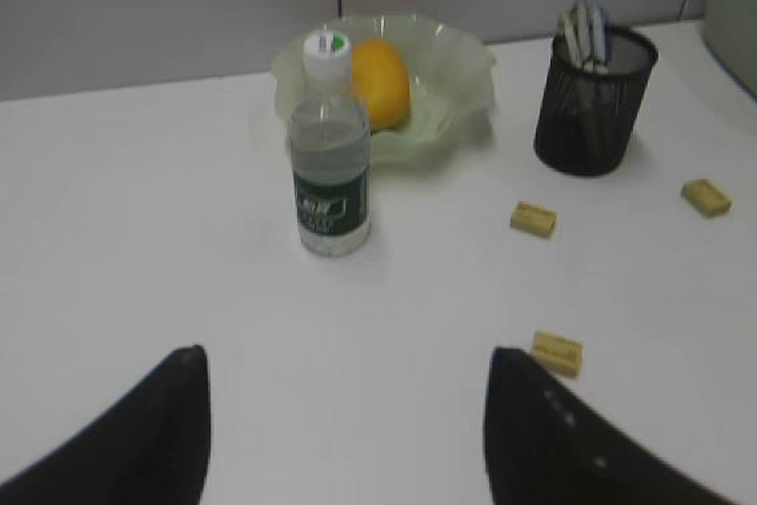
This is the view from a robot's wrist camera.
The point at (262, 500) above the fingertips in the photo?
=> No.
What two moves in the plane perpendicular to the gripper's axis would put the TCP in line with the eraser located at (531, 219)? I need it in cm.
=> Move the gripper 15.6 cm right and 11.5 cm down.
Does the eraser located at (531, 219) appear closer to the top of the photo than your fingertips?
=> Yes.
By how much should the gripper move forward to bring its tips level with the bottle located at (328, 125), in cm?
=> Estimated 34.7 cm.
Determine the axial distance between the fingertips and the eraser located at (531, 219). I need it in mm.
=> Around 394 mm to go.
